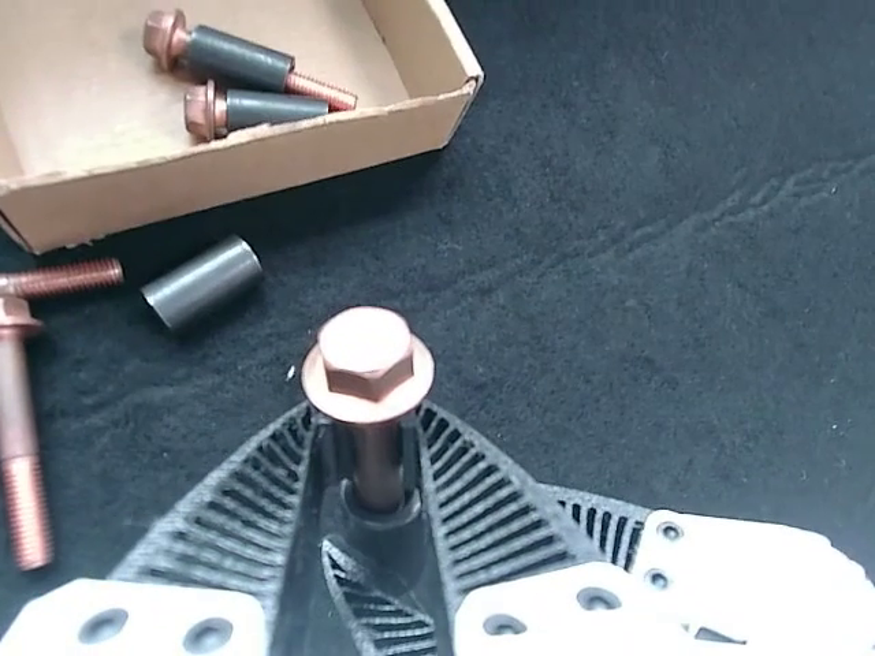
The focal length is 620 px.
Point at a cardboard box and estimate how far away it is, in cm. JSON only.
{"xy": [69, 192], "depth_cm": 17.6}
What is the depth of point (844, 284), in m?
0.290
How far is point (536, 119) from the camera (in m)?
0.276
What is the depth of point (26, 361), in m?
0.185
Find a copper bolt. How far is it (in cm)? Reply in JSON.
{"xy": [166, 34], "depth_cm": 21.8}
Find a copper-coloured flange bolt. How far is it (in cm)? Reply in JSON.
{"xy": [19, 450], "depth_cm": 16.9}
